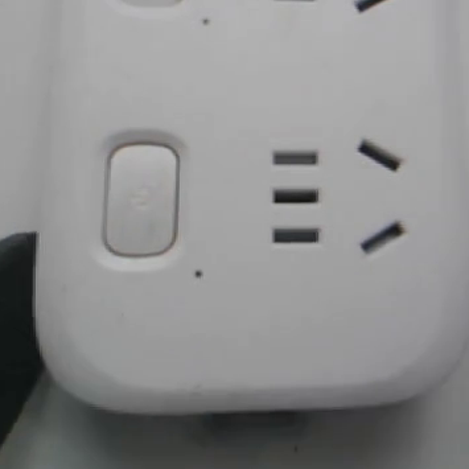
Operator: In the tool frame, what's the up-or-down component of the offset to the power strip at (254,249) from the tool axis? Roughly is fine.
Robot: 1 inch up.
Operator: How far away from the viewer does the power strip sit? Roughly is fine.
Robot: 4 inches.
